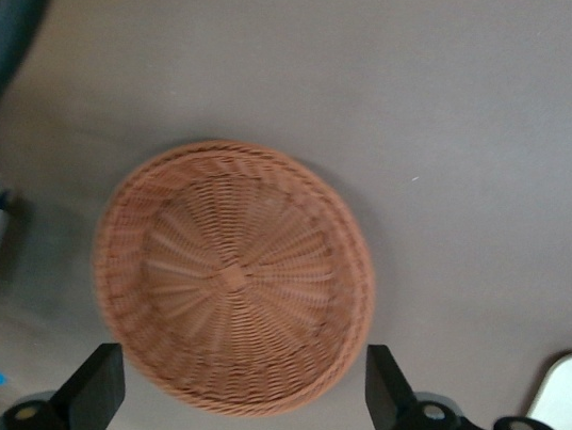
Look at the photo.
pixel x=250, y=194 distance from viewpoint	17.1 inches
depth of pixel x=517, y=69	14.9 inches
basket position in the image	x=234, y=276
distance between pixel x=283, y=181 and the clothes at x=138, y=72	Can't see any clothes
